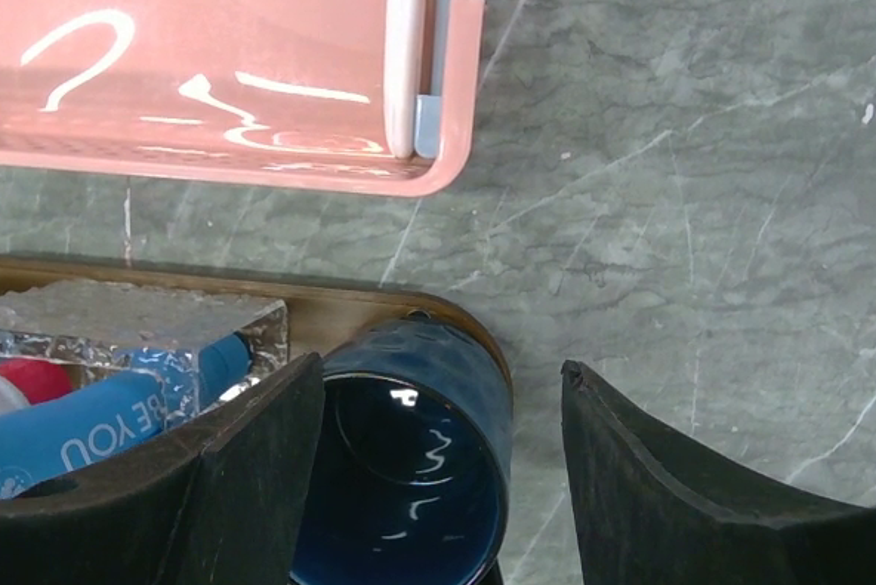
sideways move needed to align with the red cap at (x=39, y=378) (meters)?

I'd say 0.137 meters left.

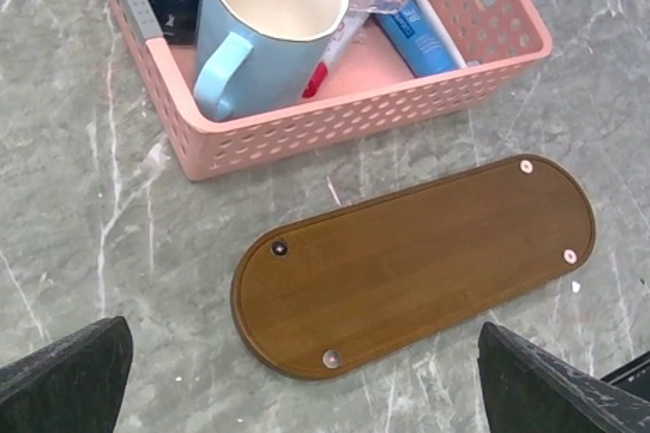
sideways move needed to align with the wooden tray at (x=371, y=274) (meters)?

I'd say 0.034 meters right.

